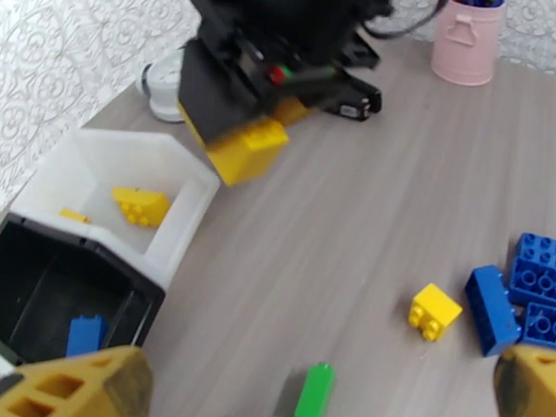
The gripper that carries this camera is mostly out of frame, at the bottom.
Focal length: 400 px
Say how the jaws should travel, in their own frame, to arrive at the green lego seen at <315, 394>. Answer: left by 0.1in, down by 5.4in and forward by 3.2in
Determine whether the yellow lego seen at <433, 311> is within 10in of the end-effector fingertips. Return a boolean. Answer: true
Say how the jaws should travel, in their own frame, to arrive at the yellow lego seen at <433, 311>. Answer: right by 3.2in, down by 4.3in and forward by 5.1in
